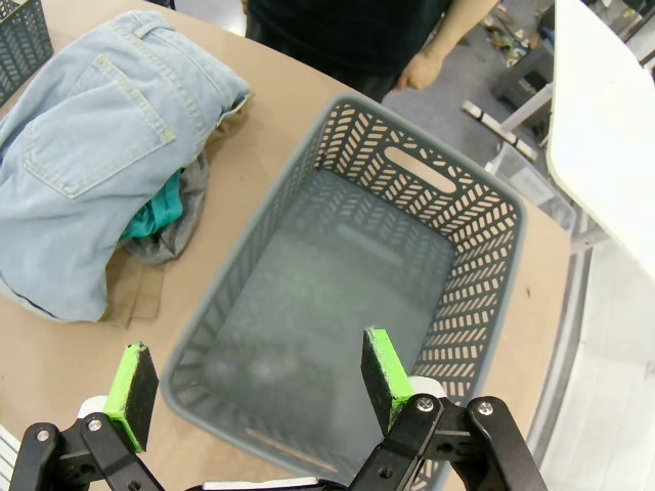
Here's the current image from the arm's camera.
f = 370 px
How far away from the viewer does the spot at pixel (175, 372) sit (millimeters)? 231 millimeters
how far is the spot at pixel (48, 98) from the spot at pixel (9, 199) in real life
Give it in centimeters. 11.0 centimeters
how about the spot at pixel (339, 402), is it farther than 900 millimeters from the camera nope
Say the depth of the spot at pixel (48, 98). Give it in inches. 10.4 inches
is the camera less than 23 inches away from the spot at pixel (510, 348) yep
